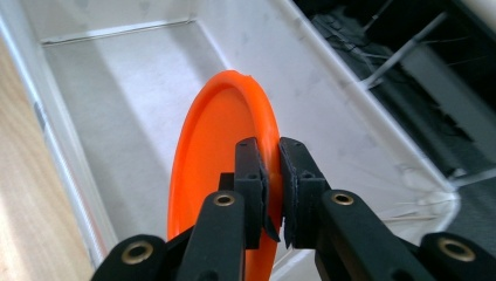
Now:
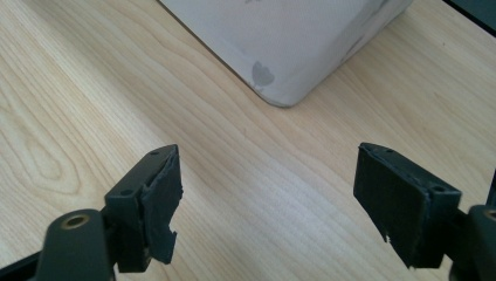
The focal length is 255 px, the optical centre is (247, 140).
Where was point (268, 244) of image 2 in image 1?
out of view
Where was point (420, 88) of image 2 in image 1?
out of view
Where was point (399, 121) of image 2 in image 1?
out of view
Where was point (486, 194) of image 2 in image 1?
out of view
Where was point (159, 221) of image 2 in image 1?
on the gripper
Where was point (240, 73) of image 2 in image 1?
out of view
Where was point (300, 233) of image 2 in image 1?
out of view
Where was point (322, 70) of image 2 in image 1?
out of view
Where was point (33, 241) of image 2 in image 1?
out of view
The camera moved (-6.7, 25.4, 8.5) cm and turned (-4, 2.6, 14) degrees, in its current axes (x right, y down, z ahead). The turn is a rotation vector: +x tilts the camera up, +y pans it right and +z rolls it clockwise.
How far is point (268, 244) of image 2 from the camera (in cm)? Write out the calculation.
Match in image 1: out of view, so can't triangulate
Depth ≈ 15.6 cm
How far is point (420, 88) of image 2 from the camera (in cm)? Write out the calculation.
Match in image 1: out of view, so can't triangulate
Depth ≈ 25.5 cm
